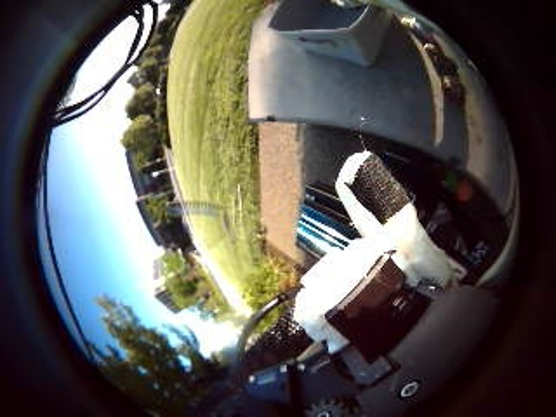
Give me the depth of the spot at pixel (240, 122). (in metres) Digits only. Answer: 1.40
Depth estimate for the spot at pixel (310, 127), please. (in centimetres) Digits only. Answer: 89
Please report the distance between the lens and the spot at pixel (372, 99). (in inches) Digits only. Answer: 9
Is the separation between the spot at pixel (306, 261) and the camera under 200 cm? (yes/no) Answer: yes
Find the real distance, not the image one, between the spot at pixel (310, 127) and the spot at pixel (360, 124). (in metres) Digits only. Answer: 0.71
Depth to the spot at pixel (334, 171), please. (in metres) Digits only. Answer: 0.90
